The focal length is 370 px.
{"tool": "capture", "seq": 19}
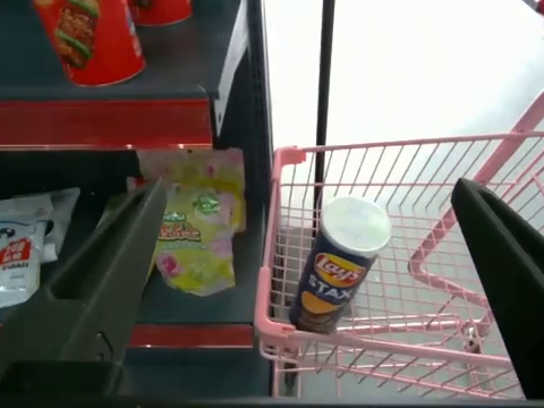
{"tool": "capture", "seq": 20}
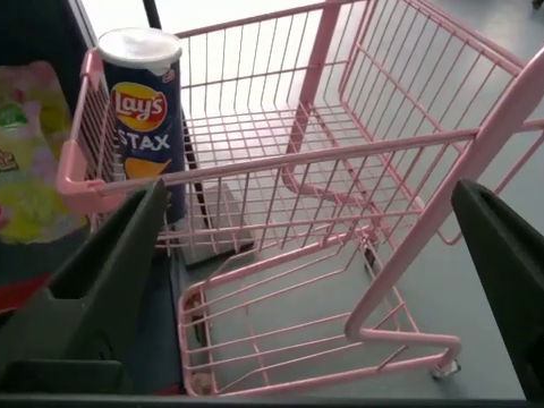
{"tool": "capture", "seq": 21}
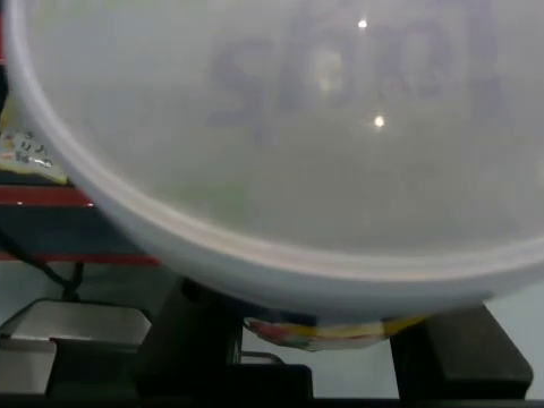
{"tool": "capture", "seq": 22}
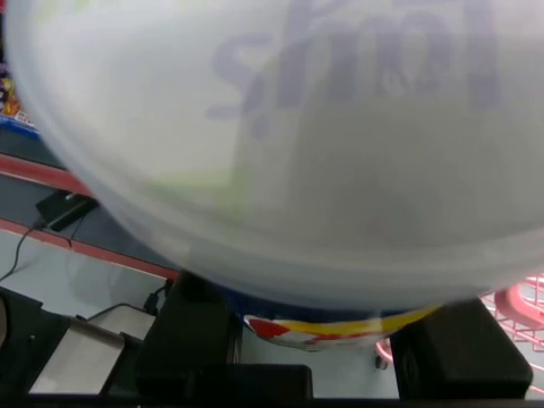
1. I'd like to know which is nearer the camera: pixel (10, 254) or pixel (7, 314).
pixel (7, 314)
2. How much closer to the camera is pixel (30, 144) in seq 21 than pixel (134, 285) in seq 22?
17.9 inches
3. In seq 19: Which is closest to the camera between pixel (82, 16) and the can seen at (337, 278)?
pixel (82, 16)
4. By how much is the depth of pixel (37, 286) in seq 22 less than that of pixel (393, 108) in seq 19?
31.3 inches
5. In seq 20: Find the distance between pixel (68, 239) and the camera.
22.2 inches
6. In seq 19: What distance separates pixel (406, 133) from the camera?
70.9 inches
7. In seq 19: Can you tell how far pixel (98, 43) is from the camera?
11.1 inches
